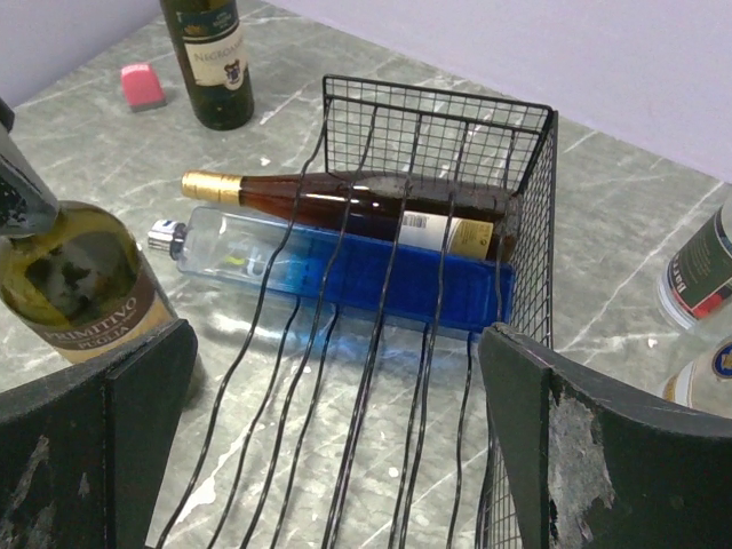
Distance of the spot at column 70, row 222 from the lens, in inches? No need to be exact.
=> 10
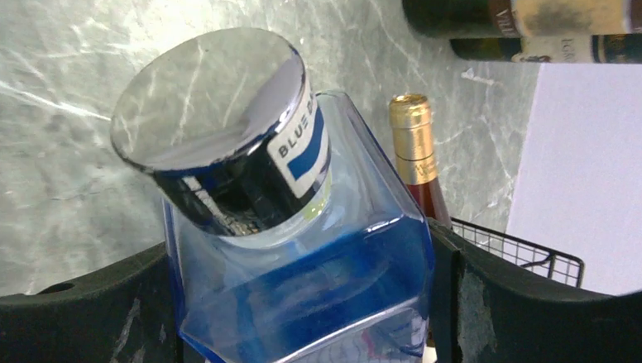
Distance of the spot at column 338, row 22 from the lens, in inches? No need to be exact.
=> 9
